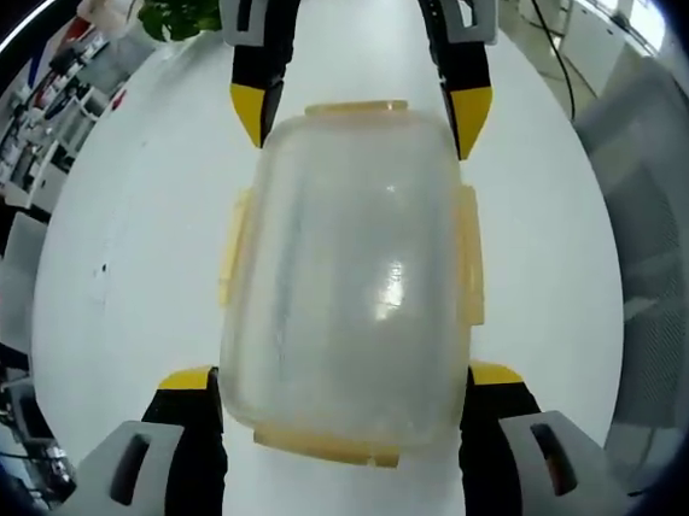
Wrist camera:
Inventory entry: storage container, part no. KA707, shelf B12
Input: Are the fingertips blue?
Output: No, they're yellow.
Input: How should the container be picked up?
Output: Grip opposite sides gently and lift level.
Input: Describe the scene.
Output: A translucent container with yellowish latches rests on a white table with a curved edge. Black and grey gripper fingers with coloured tips surround it. Some green leaves and a cluttered room are visible in the background.
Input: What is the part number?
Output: KA707
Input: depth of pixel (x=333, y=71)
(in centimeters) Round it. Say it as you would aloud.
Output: Twenty-five centimetres
